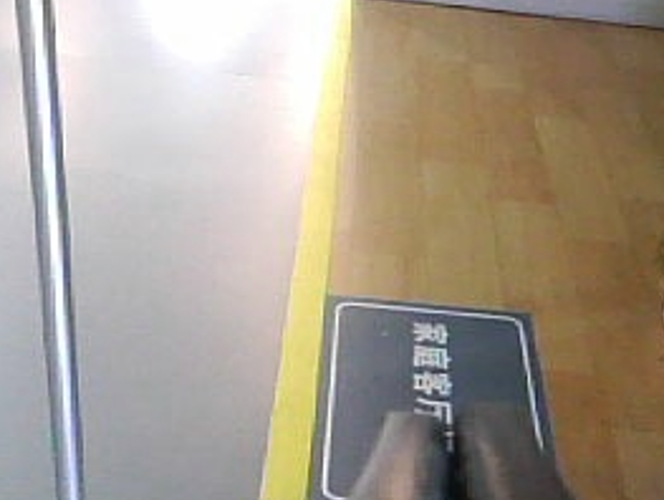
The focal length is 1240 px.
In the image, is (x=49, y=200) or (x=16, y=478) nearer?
(x=49, y=200)

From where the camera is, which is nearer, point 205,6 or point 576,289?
point 576,289

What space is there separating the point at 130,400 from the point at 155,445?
9.5cm

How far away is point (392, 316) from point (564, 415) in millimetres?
307

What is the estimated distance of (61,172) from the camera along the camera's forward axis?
918 millimetres

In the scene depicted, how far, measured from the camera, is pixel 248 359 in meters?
1.725

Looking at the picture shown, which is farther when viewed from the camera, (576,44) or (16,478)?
(576,44)

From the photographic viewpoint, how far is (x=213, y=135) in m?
2.313

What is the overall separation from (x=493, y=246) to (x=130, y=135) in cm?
71.4

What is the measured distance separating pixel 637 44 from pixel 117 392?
1.713 metres

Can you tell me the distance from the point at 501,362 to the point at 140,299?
0.528 metres

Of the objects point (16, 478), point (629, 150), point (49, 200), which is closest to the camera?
point (49, 200)

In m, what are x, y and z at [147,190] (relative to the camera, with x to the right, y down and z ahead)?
(-0.306, -0.100, 2.116)

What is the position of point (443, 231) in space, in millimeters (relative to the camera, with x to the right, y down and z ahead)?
(185, -31, 2055)

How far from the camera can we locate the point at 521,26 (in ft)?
9.595

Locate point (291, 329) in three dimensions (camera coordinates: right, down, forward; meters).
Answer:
(-0.056, 0.113, 1.790)

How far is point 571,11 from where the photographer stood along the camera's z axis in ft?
9.904

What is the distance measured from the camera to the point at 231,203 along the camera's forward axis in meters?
2.097

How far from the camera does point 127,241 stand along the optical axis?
1.974 meters

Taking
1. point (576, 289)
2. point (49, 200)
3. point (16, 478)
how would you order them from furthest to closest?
point (576, 289) → point (16, 478) → point (49, 200)

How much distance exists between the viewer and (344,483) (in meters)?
1.520

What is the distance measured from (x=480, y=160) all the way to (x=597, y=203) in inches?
9.43

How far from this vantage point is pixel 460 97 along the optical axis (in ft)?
8.335
